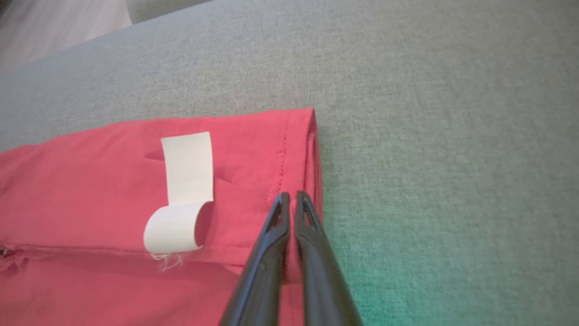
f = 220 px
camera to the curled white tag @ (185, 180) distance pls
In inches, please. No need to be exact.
5

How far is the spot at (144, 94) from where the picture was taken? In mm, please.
182

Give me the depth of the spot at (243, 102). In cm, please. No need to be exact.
16

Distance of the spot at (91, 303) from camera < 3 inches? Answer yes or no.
No.

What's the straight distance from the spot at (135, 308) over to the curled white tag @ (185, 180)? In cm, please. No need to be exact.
8

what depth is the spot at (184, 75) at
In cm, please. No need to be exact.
18

